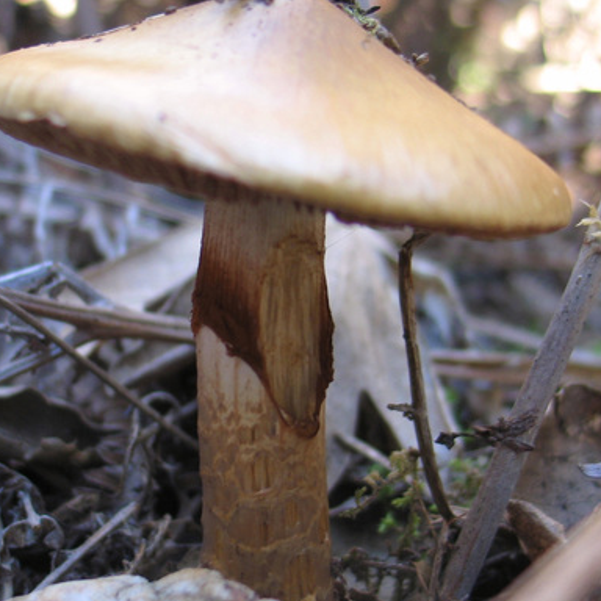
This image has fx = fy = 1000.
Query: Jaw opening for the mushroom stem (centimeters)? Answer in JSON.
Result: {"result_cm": 1.5}
